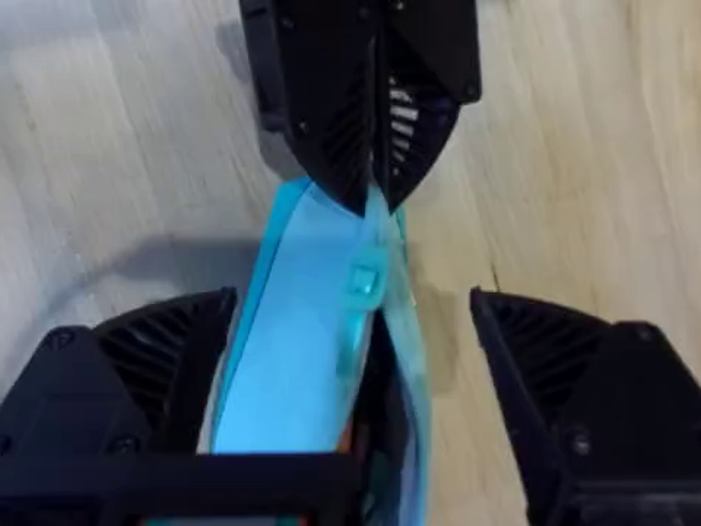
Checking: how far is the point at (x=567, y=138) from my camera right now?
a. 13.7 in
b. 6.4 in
a.
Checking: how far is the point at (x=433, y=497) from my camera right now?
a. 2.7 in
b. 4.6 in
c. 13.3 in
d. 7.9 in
c.
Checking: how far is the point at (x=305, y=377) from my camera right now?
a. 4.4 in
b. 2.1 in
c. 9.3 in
c.
